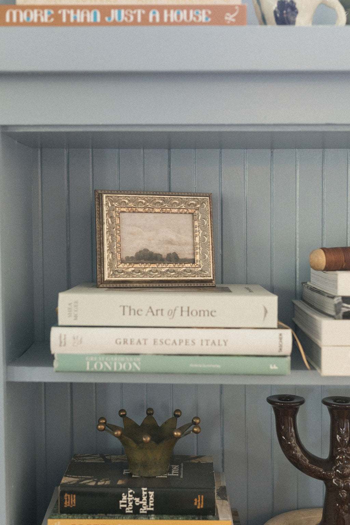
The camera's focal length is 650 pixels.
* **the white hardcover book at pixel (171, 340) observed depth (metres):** 0.810
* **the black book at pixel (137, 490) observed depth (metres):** 0.861
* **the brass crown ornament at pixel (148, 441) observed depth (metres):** 0.875
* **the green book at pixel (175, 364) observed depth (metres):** 0.809
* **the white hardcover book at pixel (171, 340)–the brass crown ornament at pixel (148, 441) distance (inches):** 6.3
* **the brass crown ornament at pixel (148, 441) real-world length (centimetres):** 14.0
